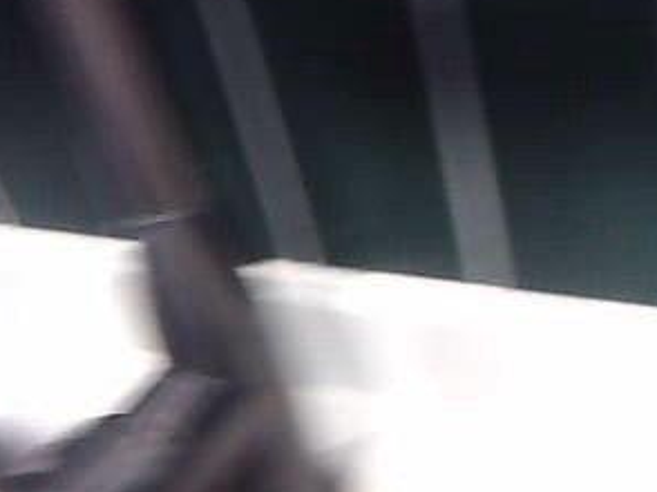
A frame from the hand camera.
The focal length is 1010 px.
How far into the scene is pixel x=468, y=468, counting from the camera? Measure in mm.
Answer: 380 mm.
How much farther into the scene does pixel x=521, y=318 lie than pixel x=195, y=439? Measure in mm.
Answer: 50 mm.
Which of pixel x=327, y=112 and pixel x=121, y=57 is at the greater distance from the camera?
Answer: Pixel x=327, y=112.
Depth reading at pixel x=548, y=374? Measure in mm.
Answer: 366 mm.
Camera-to-pixel x=604, y=376 range? Measure in mm.
Answer: 355 mm.
